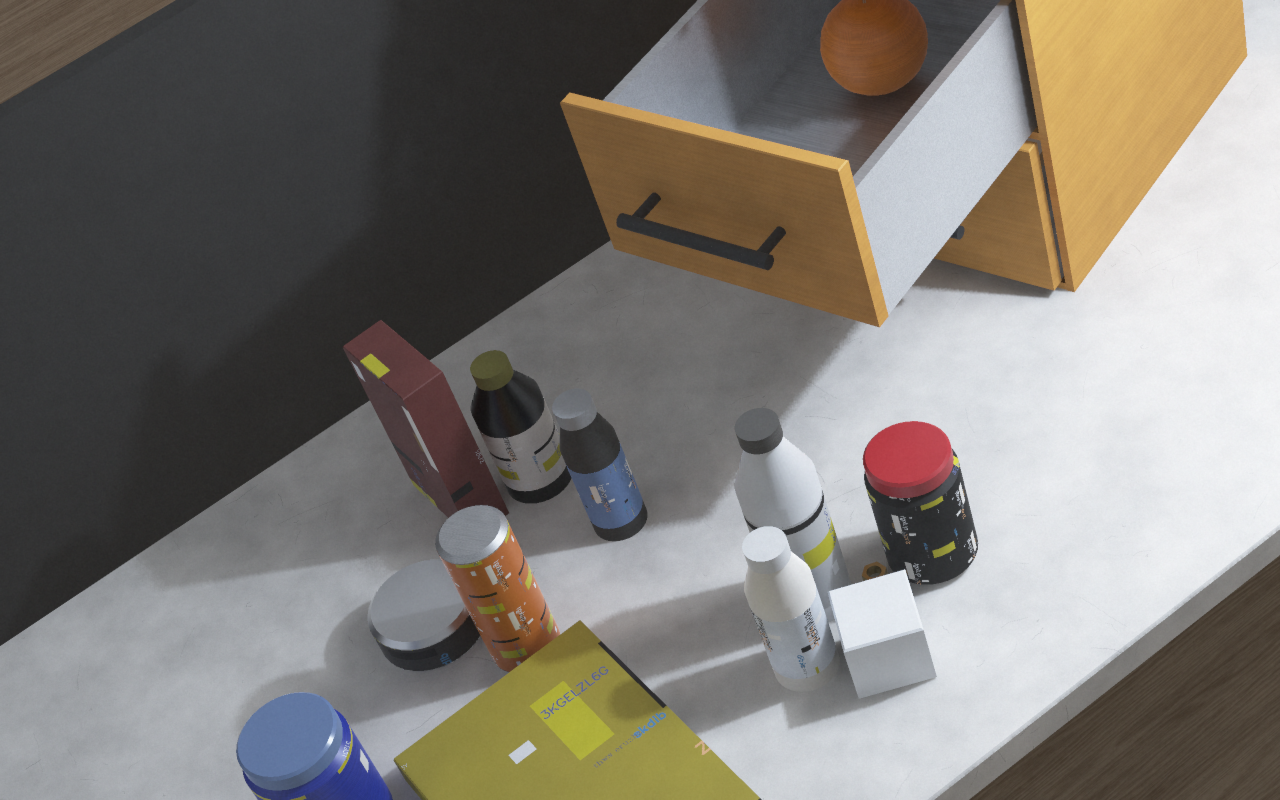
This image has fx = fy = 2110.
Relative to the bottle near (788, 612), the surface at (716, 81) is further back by 0.22 meters.
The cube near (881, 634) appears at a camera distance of 1.41 meters.
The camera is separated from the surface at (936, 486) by 1.43 meters.
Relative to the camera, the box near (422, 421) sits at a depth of 1.56 meters.
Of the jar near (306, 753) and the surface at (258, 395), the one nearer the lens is the jar near (306, 753).
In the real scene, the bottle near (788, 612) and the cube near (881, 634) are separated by 0.06 meters, point to point.
